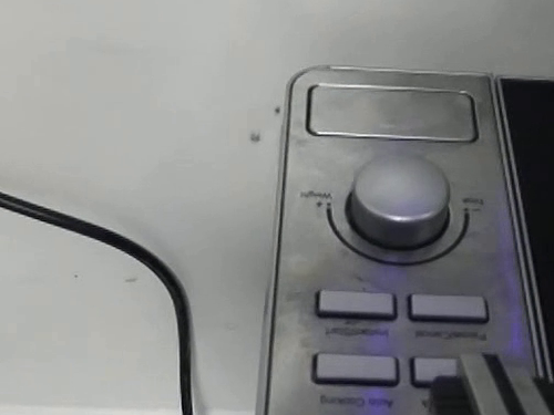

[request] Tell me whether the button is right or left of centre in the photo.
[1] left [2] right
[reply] 2
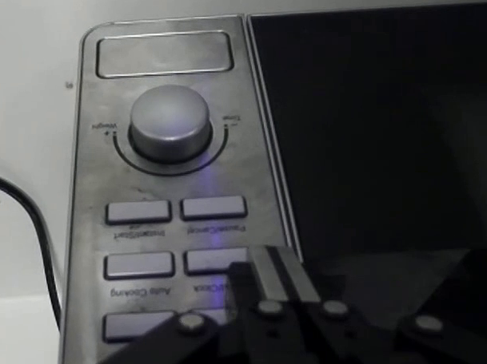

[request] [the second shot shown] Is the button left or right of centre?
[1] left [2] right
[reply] 1
